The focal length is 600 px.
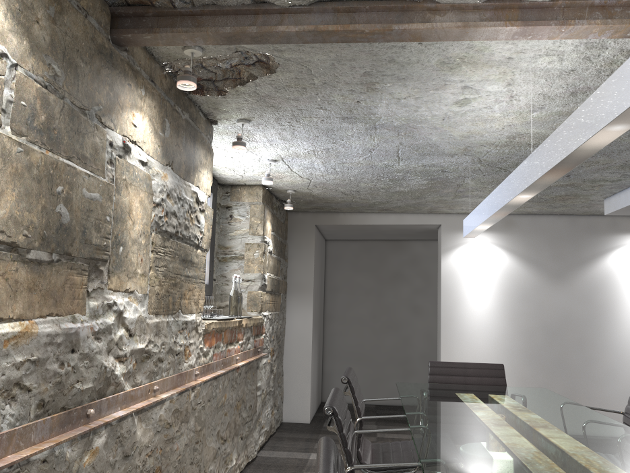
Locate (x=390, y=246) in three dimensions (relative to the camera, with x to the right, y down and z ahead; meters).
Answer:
(0.94, 0.13, 7.47)

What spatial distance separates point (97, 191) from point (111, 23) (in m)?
0.61

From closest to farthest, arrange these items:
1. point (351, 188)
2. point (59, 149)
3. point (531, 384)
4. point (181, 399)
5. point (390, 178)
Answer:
1. point (59, 149)
2. point (181, 399)
3. point (390, 178)
4. point (351, 188)
5. point (531, 384)

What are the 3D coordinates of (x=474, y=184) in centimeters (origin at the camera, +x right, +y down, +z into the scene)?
(125, -40, 469)

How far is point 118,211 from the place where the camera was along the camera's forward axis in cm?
209

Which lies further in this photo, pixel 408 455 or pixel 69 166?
pixel 408 455

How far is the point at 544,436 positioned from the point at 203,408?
1.73 metres

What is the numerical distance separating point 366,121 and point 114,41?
147 centimetres

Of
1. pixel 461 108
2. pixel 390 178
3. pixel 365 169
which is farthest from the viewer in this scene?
pixel 390 178

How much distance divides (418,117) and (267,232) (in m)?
2.24

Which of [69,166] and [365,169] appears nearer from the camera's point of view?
[69,166]

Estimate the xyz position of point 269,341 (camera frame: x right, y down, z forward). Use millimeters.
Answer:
(-392, 898, 5110)

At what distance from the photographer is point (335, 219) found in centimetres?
620

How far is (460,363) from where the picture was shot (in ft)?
12.6

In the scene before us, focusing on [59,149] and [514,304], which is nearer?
[59,149]

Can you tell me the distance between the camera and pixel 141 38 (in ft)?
6.74

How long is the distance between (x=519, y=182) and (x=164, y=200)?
1.44 m

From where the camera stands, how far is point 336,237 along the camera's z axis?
7311mm

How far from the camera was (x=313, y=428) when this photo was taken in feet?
18.8

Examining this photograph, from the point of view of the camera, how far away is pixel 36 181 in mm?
1568

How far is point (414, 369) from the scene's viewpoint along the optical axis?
7271mm

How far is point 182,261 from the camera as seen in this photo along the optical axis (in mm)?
2803

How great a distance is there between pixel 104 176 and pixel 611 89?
1.52m
